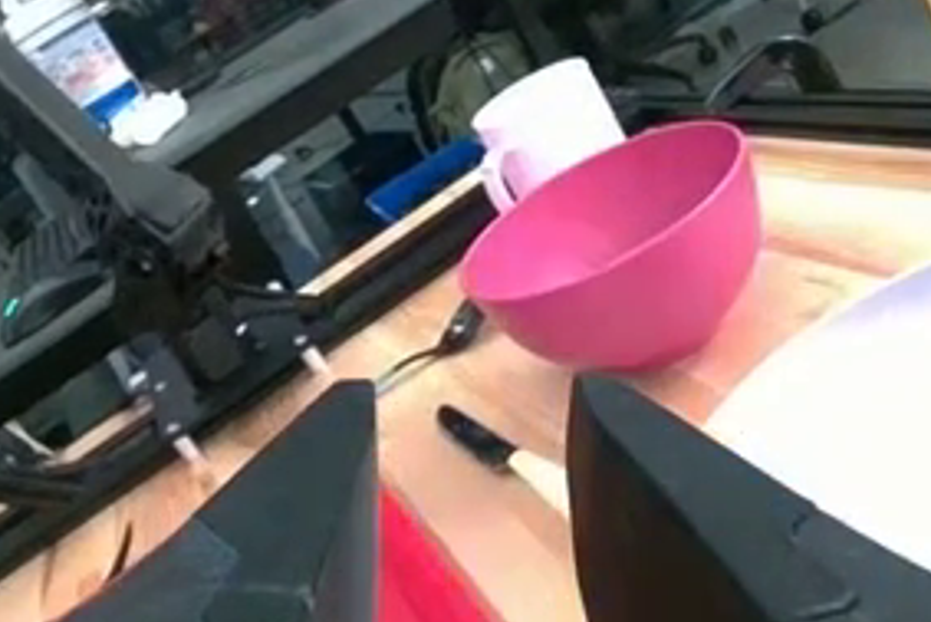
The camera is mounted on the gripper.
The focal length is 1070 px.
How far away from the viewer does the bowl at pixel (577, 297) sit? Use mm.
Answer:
463 millimeters
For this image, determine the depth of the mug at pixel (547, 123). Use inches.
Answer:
26.5 inches
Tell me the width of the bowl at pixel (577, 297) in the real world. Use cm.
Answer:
12.8 centimeters
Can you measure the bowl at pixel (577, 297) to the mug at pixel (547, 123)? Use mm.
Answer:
232 millimeters
